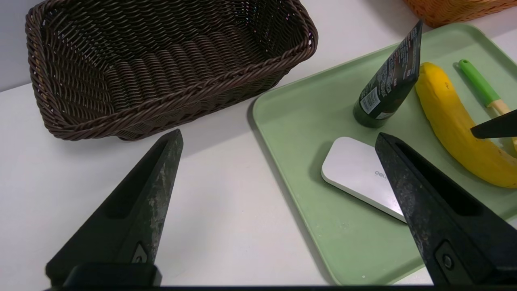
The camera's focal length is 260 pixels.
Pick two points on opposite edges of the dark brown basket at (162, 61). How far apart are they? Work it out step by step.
Real size ≈ 27.9 cm
Edges: (29, 70), (290, 70)
Size in pixels = 290 - 29 = 261 px
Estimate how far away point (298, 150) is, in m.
0.336
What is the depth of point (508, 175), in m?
0.291
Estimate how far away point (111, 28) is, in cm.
34.6
